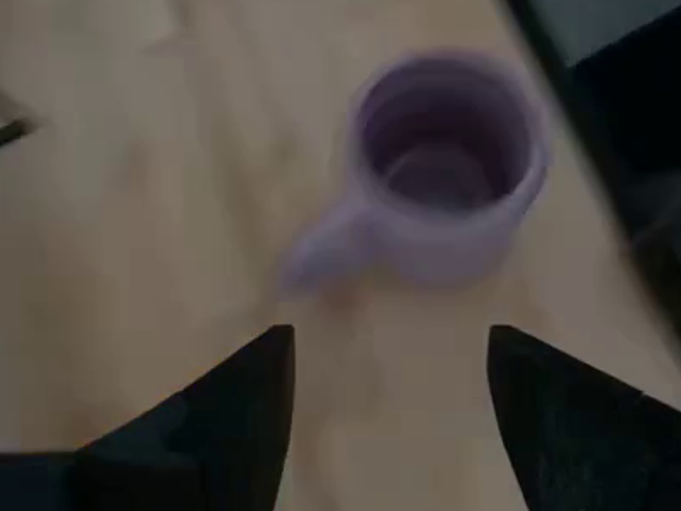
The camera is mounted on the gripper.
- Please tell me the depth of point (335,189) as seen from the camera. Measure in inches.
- 13.2in
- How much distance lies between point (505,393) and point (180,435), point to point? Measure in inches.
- 2.3in
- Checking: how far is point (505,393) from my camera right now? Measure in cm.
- 9.6cm
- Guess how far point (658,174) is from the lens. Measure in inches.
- 12.3in
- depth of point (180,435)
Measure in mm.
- 64mm
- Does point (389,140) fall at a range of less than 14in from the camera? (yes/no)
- yes
